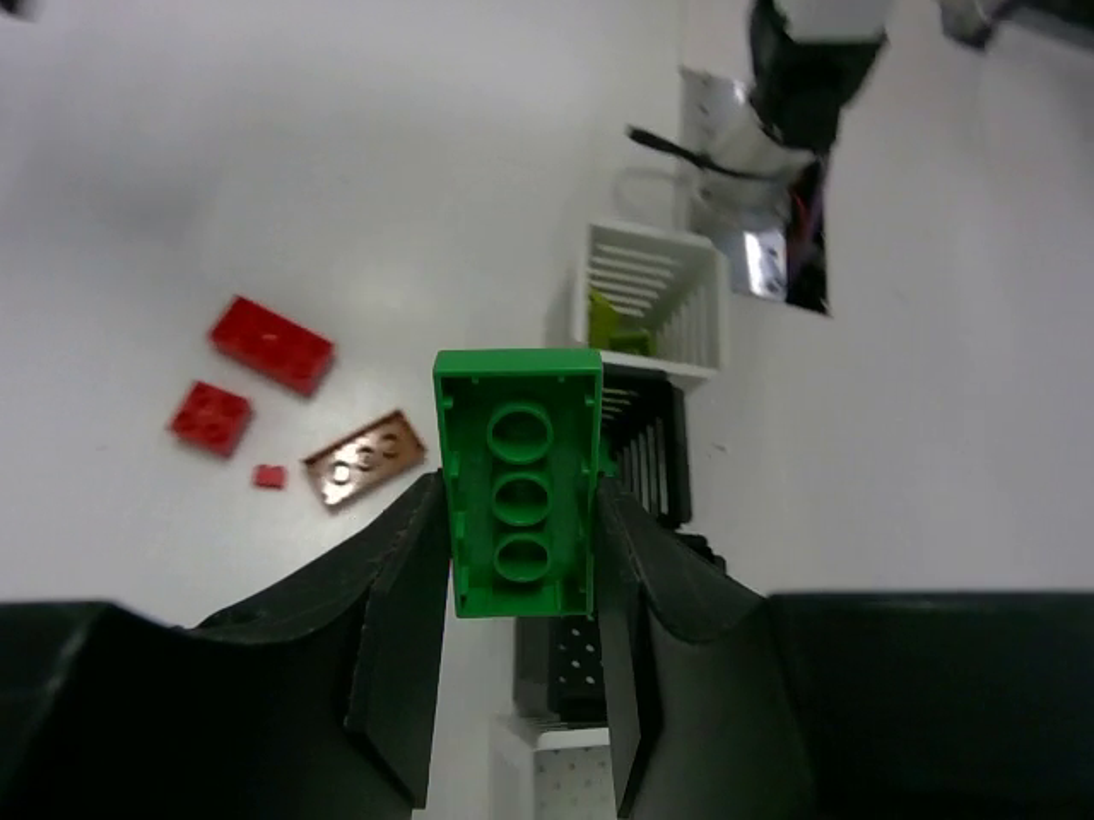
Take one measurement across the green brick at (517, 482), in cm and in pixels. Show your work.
Actual size ≈ 3.1 cm
Endpoints: (447, 482), (595, 482)
Size in the image = 595 - 447 = 148 px
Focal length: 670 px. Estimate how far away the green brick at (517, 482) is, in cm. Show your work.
Depth = focal length × actual size / size in the image = 670 × 3.1 / 148 = 14.0 cm
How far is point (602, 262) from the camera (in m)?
0.39
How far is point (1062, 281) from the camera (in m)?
0.58
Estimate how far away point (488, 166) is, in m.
0.48
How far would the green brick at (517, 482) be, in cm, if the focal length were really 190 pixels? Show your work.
Depth = focal length × actual size / size in the image = 190 × 3.1 / 148 = 4.0 cm
